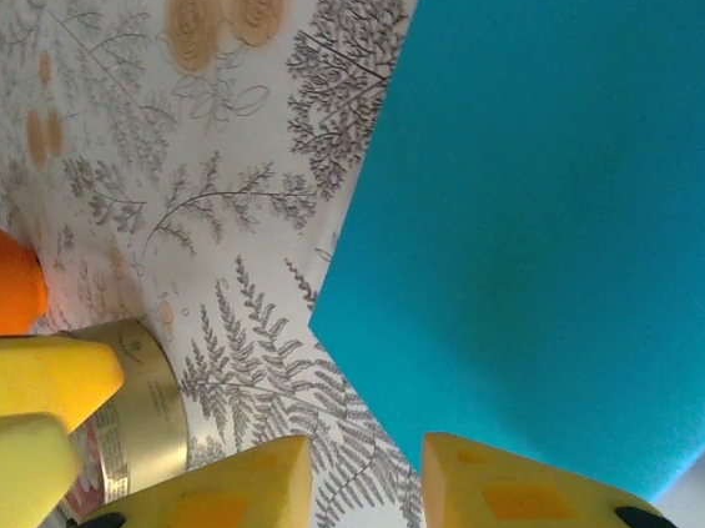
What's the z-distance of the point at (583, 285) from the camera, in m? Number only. 0.090
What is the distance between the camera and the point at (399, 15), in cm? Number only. 12.2
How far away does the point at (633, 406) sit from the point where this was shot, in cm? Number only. 8.7
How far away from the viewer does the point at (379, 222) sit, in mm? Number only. 128
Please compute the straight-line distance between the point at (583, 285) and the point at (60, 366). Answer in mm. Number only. 156
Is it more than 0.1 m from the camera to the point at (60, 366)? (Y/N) Y
